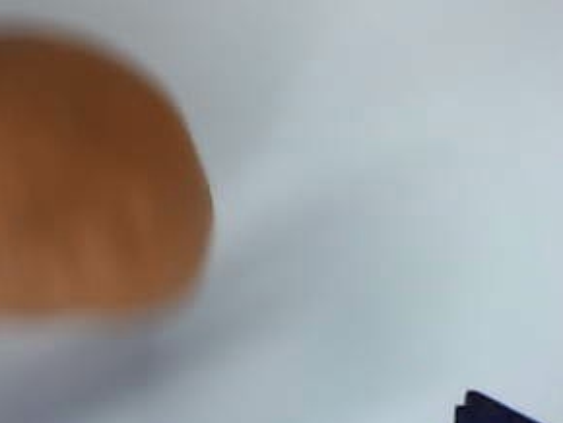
the potato at column 8, row 171 z distance from camera:
16.3 centimetres
the surface at column 503, row 152 distance to camera:
27.4 centimetres
distance camera to the surface at column 507, row 193:
27.4 centimetres
farther one between the surface at column 509, row 183 and the surface at column 101, row 389:
The surface at column 509, row 183
real distance the surface at column 356, row 270 to the potato at column 8, row 171:
11.9 centimetres
straight-line distance the surface at column 294, row 140 to the surface at column 509, row 183:
6.8 centimetres
Distance (the surface at column 507, row 193, the surface at column 101, row 389):
13.3 centimetres
